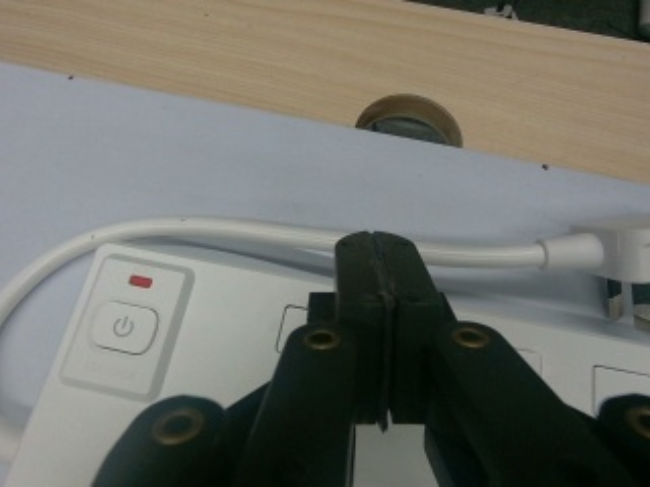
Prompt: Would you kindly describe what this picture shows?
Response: A black gripper with its jaws closed is above a white power strip that has a power button, a red indicator and a white cable running behind it.

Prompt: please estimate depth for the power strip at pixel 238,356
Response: 124 millimeters

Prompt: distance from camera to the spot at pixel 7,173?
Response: 175 millimeters

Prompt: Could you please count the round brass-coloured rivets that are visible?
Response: Four rivets.

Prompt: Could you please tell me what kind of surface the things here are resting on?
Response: They are on a pale, smooth surface with a strip of light wood beyond it.

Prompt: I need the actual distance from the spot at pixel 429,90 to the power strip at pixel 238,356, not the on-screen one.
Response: 154 millimeters

